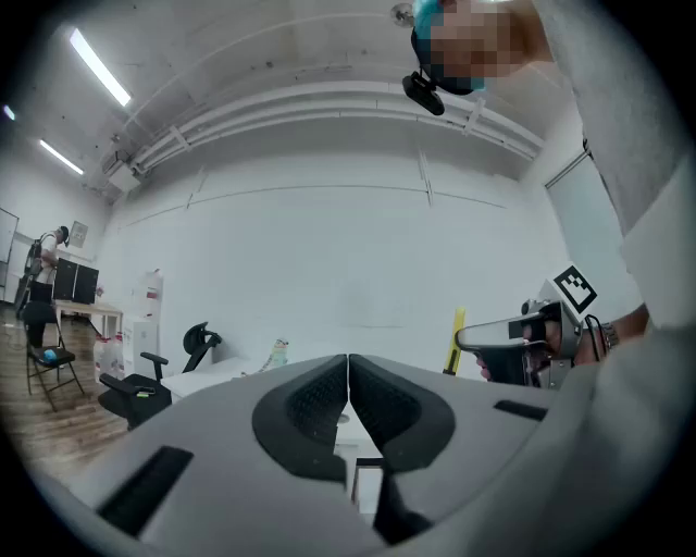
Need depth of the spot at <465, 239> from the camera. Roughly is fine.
About 1131 mm from the camera.
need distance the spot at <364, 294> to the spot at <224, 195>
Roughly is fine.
Just about 1649 mm.
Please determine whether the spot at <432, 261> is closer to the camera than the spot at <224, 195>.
yes
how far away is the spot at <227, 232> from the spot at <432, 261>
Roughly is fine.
It's about 1667 mm.
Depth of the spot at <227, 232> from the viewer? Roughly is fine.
Approximately 1210 mm.
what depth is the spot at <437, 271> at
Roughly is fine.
Somewhere near 1078 mm.
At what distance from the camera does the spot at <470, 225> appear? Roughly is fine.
Roughly 1160 mm from the viewpoint.
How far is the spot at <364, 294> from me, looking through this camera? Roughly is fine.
Roughly 1056 mm from the viewpoint.
